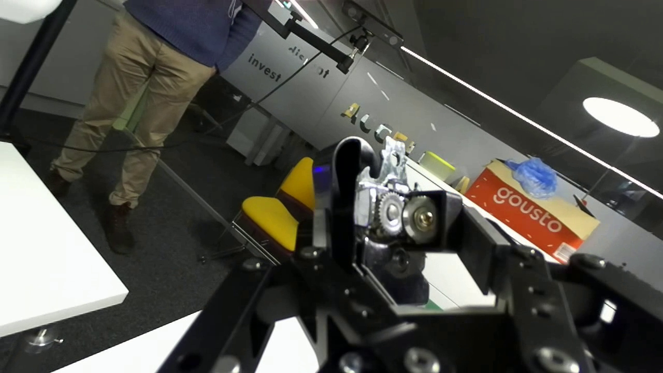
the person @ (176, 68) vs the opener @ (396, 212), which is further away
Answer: the person
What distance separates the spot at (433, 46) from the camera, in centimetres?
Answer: 437.4 centimetres
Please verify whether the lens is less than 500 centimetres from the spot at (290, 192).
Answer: yep
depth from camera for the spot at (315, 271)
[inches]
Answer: 4.3 inches
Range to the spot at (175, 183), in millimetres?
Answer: 2716 millimetres
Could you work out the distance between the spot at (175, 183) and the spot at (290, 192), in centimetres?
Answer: 102.0 centimetres
